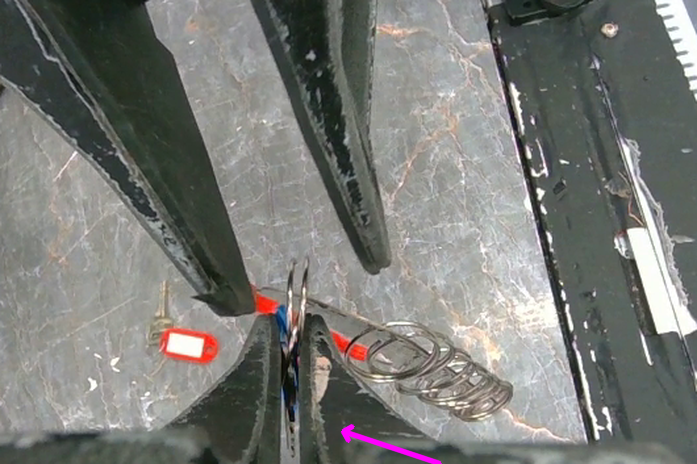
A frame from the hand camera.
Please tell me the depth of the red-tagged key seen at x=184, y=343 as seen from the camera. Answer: Approximately 43.5 centimetres
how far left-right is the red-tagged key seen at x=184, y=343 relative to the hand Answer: 8.5 centimetres to the left
